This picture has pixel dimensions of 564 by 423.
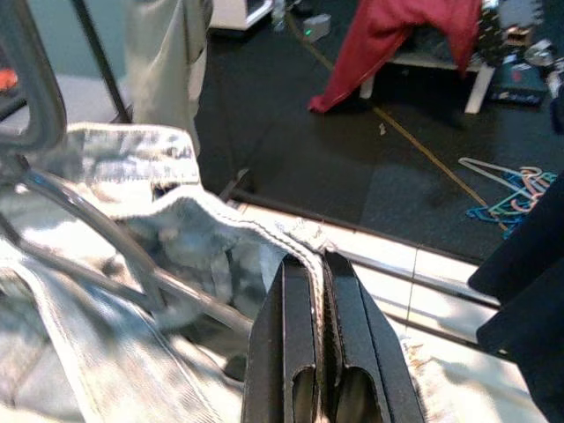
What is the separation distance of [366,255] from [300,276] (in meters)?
0.930

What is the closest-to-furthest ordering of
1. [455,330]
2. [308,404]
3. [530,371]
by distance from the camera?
[308,404]
[530,371]
[455,330]

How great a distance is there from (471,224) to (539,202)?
0.550 meters

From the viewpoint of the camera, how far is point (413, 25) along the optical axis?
115.4 cm

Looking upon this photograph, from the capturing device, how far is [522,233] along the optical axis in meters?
0.549

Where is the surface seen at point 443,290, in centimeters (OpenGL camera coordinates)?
(41.4, -21.1, -90.4)

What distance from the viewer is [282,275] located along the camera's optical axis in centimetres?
8.5

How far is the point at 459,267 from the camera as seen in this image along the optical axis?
37.32 inches

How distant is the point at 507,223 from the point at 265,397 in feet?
3.809

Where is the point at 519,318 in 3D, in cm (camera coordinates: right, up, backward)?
(38.3, -17.8, -56.9)

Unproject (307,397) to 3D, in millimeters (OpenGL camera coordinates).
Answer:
(5, -35, -65)

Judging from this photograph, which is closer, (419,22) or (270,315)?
(270,315)

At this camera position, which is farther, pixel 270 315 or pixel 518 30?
pixel 518 30

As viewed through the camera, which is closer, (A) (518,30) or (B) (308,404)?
(B) (308,404)

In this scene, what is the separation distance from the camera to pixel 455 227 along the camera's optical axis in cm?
103.1

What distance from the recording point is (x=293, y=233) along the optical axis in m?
0.100

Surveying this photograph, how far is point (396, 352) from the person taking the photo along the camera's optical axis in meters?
0.073

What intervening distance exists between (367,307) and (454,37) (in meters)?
1.293

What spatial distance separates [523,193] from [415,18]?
0.648m

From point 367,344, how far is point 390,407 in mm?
12

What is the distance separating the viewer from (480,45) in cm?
108.0

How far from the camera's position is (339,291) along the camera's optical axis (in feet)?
0.269

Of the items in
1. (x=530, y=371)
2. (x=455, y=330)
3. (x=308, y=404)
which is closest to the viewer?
(x=308, y=404)
